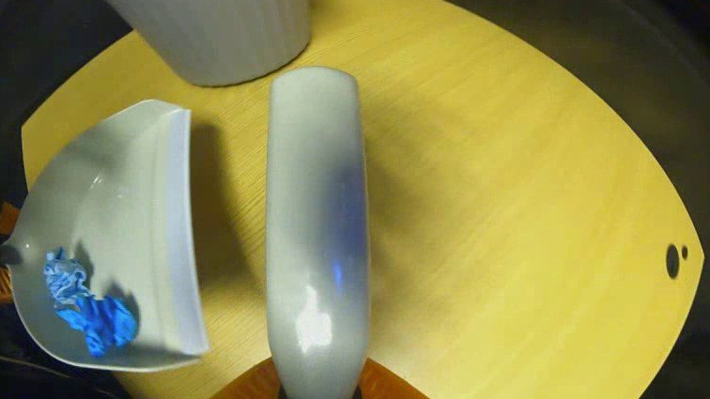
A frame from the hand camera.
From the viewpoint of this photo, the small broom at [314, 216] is 0.09m away.
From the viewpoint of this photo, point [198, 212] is 0.23m away.
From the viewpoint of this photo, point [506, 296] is 0.22m away.
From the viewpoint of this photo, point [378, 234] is 0.23m away.
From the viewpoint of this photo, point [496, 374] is 0.20m away.
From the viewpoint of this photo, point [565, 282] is 0.22m away.
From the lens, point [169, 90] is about 0.26m away.
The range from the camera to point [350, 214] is 0.10m.
